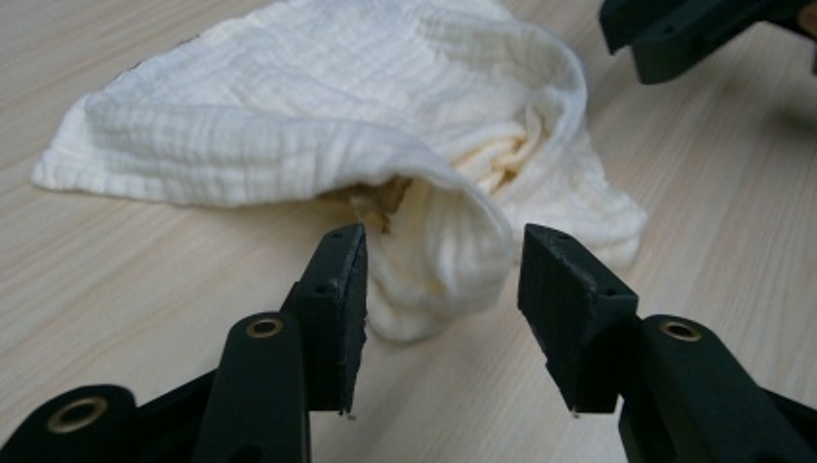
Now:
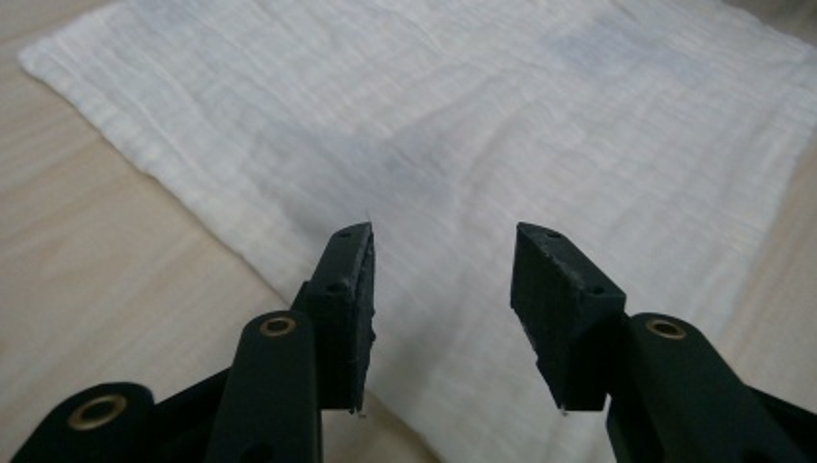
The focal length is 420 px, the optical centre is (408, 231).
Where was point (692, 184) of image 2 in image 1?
[719, 279]
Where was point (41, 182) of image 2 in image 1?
[37, 341]
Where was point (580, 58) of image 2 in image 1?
[588, 147]
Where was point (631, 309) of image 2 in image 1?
hidden
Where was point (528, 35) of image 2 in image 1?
hidden
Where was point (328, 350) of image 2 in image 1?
on the gripper
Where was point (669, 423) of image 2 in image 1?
on the gripper
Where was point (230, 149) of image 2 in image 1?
[241, 283]
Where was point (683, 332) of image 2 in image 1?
on the gripper
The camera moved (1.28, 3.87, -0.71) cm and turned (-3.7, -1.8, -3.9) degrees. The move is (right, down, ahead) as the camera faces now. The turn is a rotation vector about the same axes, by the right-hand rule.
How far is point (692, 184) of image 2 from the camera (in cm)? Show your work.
Match in image 1: (719, 279)
Lens distortion: small
With the camera's turn undone = (719, 279) rotated by (3.7, 1.8, 3.9) degrees = (734, 274)
Disparity in y = 274 − 184 = 90 px
Pixels from centre = 274 − 231 = 43 px
Depth = (focal length × move down − pixels from centre × move ahead) ÷ disparity = (420 × 3.87 − 43 × (-0.71)) ÷ 90 = (1625.4 − (-30.53)) ÷ 90 = 1655.93 ÷ 90 = 18.4 cm
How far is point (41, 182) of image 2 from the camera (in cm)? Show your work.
Match in image 1: (37, 341)
Lens distortion: small
With the camera's turn undone = (37, 341) rotated by (3.7, 1.8, 3.9) degrees = (59, 286)
Disparity in y = 286 − 182 = 104 px
Pixels from centre = 286 − 231 = 55 px
Depth = (focal length × move down − pixels from centre × move ahead) ÷ disparity = (420 × 3.87 − 55 × (-0.71)) ÷ 104 = (1625.4 − (-39.05)) ÷ 104 = 1664.45 ÷ 104 = 16.0 cm
